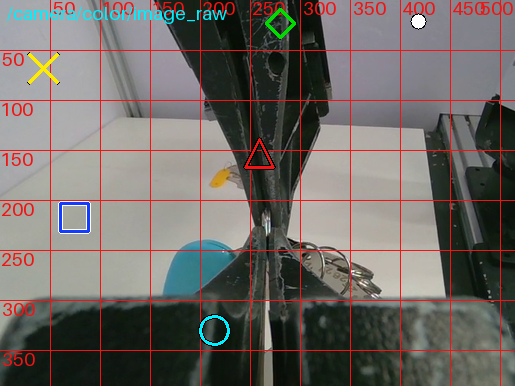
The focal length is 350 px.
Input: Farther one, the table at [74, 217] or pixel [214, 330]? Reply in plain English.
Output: Of the table at [74, 217] and pixel [214, 330], the camera is farther from the table at [74, 217].
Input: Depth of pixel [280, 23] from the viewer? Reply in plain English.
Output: From where the picture was taken, pixel [280, 23] is about 0.14 metres away.
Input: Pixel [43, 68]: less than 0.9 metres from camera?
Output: yep
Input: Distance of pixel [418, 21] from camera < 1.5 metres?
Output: yep
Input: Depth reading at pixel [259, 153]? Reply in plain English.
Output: Pixel [259, 153] sits 0.16 metres from the camera.
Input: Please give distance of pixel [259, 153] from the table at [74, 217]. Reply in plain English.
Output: The 3D distance between pixel [259, 153] and the table at [74, 217] comes to 0.47 metres.
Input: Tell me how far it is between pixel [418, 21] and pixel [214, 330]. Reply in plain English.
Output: Taking depth into account, pixel [418, 21] and pixel [214, 330] are 0.72 metres apart.
